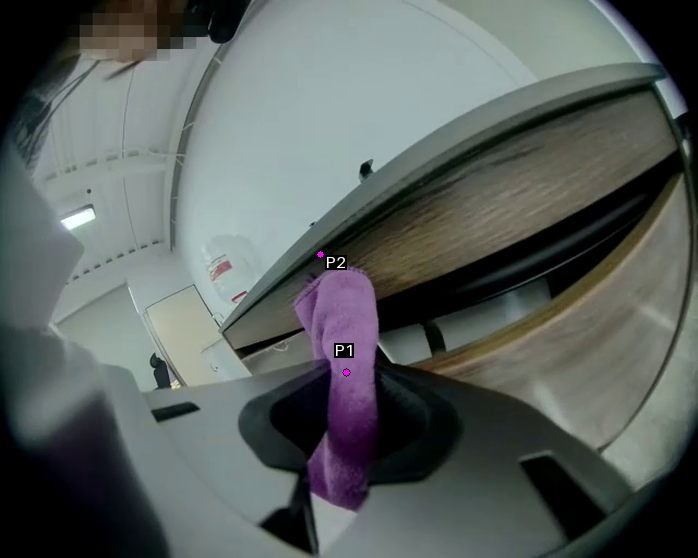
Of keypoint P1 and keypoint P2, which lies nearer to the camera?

Keypoint P1.

